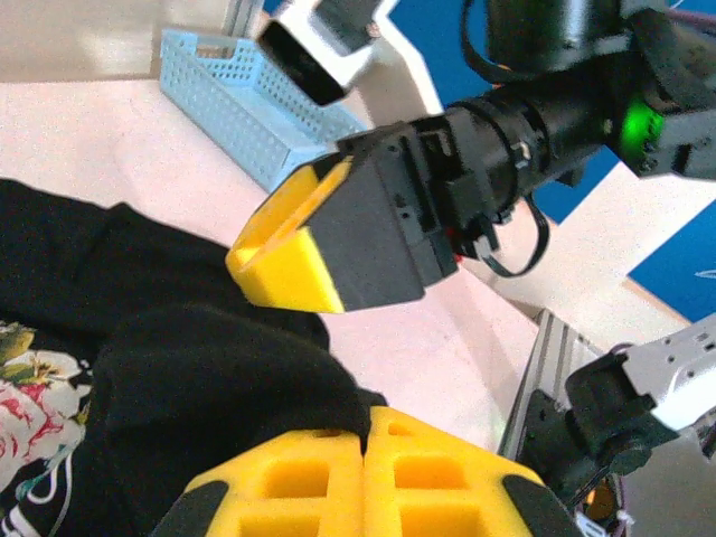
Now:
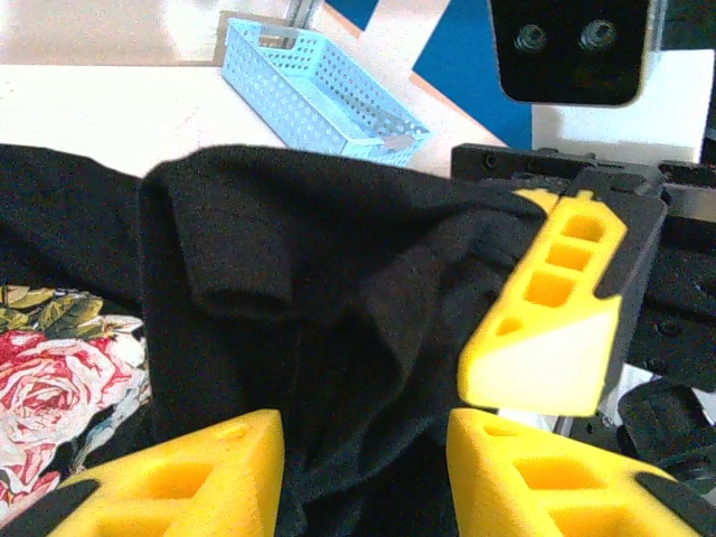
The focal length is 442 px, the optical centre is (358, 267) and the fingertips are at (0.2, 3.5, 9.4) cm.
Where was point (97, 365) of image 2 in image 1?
[28, 414]
